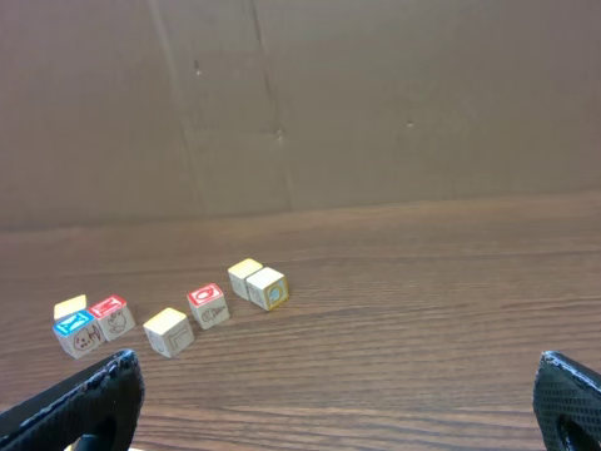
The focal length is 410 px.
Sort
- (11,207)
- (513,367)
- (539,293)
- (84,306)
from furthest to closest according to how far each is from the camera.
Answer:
(11,207)
(84,306)
(539,293)
(513,367)

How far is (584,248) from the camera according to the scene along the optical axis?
42.3 centimetres

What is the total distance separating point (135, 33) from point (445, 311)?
55.5 centimetres

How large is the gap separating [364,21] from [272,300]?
372mm

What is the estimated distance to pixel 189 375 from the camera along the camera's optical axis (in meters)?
0.37

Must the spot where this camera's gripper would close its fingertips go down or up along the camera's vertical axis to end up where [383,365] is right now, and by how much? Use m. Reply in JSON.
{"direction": "down", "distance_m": 0.082}

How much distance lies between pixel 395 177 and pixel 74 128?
20.32 inches

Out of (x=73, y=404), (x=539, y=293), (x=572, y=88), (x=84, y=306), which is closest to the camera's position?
(x=73, y=404)

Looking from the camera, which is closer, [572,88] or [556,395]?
[556,395]

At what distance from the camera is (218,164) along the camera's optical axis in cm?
65.2

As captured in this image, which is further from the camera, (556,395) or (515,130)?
(515,130)

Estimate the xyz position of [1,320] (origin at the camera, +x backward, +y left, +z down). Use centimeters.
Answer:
(-51.3, 35.4, 11.3)

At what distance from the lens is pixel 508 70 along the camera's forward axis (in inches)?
19.84

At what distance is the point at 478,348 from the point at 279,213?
39.3 centimetres

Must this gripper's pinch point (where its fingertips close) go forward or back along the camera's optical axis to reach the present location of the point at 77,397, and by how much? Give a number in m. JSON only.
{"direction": "back", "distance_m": 0.019}

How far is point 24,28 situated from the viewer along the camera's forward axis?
2.052 ft

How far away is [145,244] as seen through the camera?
2.091 ft

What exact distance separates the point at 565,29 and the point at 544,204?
8.77 inches

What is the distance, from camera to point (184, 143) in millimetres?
649

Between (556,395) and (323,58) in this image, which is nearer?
(556,395)

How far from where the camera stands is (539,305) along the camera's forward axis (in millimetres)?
359

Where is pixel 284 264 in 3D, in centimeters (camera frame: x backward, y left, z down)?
(-50.9, 1.8, 4.9)

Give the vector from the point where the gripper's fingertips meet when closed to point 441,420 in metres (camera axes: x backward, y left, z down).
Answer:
(-0.184, -0.091, 0.103)

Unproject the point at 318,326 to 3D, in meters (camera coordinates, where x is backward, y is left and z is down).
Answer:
(-0.393, -0.018, 0.097)

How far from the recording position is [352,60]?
21.37 inches

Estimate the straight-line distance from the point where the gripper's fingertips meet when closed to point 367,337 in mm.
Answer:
285

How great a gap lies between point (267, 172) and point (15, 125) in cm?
42.7
